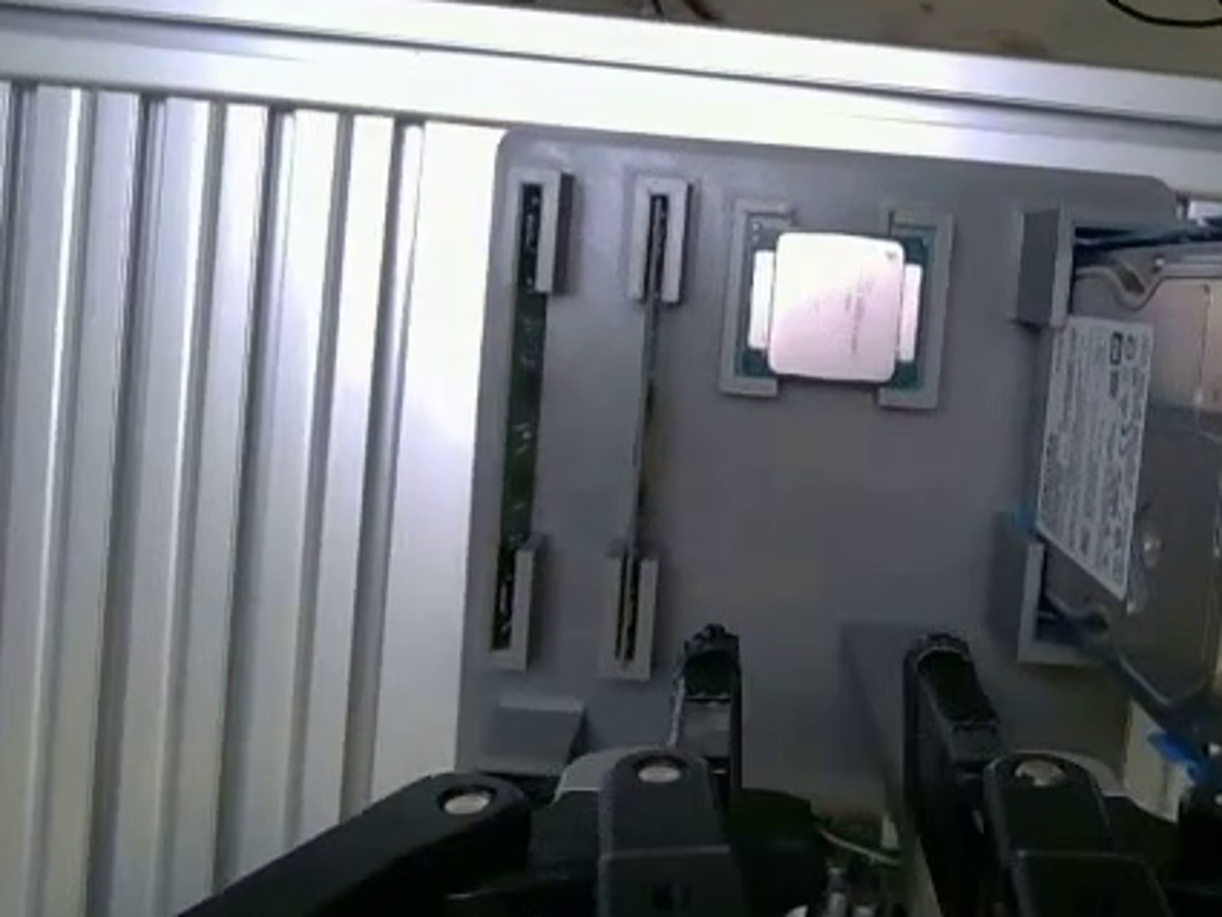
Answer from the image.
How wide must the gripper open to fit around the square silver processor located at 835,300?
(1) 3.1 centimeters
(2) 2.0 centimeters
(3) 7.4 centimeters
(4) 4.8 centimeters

4

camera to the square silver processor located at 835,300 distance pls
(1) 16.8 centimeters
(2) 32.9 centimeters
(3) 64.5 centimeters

2

